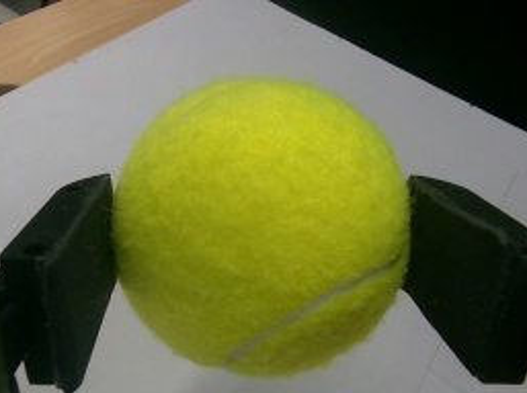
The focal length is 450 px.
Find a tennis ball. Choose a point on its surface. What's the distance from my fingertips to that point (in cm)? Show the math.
Where the fingertips would meet: at (248, 226), depth: about 10.8 cm
Tennis ball: at (261, 215), depth: about 8.7 cm
Forward = object depth - fingertip depth = 8.7 - 10.8 = -2.1 cm
Right of the fingertips: about 0.2 cm
Down from the fingertips: about -0.1 cm
Distance = sqrt(forward^2 + right^2 + down^2) = sqrt((-2.1)^2 + 0.2^2 + (-0.1)^2) = 2.1 cm
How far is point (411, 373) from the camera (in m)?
0.217
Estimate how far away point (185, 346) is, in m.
0.103
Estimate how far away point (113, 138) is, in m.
0.278
